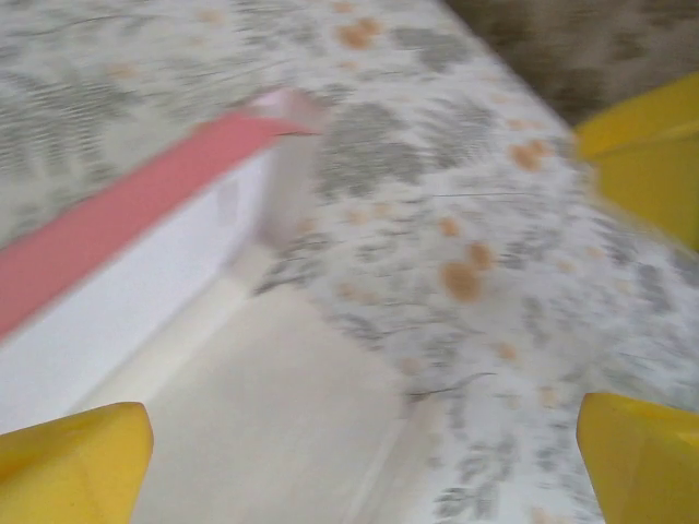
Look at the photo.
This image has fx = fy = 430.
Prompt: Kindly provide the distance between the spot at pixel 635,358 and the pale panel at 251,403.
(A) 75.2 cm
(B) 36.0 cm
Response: B

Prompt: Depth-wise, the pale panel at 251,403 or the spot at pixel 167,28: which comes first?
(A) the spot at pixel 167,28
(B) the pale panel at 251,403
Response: B

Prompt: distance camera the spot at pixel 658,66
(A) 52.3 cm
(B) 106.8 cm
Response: A

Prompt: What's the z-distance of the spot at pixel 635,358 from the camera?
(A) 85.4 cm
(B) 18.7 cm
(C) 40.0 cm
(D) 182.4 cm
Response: C

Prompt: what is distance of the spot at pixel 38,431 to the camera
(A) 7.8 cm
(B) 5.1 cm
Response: A

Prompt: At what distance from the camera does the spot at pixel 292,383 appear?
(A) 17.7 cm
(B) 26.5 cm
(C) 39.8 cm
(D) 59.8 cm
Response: B

